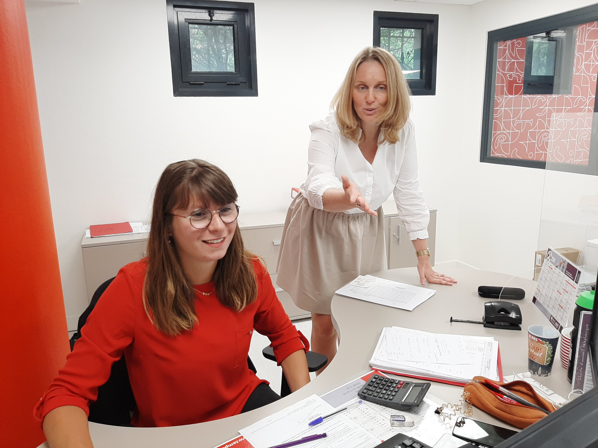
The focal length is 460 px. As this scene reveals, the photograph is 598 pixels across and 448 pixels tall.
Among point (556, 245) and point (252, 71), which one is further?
point (252, 71)

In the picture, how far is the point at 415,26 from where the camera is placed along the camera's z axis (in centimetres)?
401

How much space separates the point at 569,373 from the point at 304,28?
10.1 ft

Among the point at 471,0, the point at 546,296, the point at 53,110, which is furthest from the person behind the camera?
the point at 471,0

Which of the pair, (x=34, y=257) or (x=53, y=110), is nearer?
(x=34, y=257)

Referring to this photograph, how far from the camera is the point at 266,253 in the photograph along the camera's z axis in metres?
3.33

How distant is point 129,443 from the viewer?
103cm

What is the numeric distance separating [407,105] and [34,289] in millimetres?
1571

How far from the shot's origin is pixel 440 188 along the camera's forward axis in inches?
168

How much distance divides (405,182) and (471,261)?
102 inches

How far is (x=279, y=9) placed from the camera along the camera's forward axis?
345cm

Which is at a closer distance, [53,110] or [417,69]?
[53,110]

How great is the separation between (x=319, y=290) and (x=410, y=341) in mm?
658

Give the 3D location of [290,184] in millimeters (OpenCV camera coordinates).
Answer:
(-69, -324, 3754)

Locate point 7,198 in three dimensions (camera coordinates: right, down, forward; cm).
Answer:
(-94, -8, 150)

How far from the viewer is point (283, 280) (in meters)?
2.17

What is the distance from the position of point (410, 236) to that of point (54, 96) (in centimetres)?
253

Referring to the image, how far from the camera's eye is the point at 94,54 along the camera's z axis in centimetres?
311

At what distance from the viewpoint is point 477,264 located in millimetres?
4273

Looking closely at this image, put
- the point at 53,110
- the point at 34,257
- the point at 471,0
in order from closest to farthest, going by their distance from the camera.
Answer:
the point at 34,257
the point at 53,110
the point at 471,0

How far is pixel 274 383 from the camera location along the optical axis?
2.74 metres

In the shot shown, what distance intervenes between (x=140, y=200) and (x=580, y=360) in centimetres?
299

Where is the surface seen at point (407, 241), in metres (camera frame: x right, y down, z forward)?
(0.85, 0.14, 3.61)
